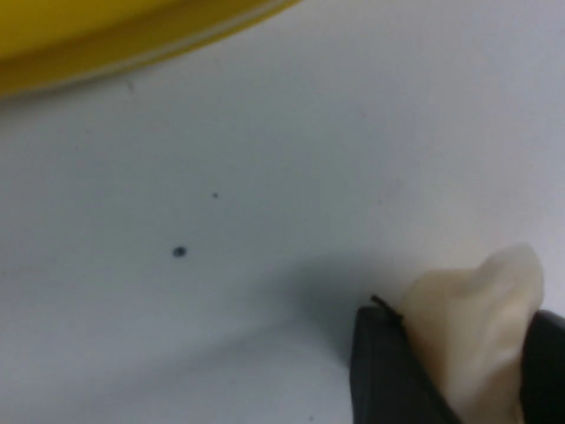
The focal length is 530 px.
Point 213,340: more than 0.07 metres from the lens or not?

yes

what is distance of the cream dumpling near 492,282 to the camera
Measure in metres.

0.103

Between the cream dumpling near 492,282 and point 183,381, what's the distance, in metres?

0.069

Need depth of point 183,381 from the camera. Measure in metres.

0.120

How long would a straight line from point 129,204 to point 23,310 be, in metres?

0.033

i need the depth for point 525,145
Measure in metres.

0.114

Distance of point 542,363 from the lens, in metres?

0.110

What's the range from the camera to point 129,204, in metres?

0.106

